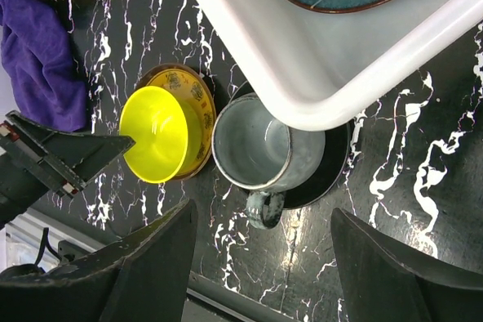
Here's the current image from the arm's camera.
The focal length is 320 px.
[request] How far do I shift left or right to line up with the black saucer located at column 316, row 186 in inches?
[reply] 2.2 right
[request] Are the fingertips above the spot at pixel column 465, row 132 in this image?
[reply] nope
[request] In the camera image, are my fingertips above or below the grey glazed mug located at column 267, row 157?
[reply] below
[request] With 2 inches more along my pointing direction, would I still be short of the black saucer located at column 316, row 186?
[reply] yep
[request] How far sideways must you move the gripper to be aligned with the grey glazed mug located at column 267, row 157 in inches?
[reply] 0.2 right
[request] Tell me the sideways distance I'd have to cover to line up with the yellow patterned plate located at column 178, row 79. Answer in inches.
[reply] 4.2 left
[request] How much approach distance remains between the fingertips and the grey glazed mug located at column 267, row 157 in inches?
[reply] 6.3
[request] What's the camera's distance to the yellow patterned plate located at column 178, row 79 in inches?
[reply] 16.1
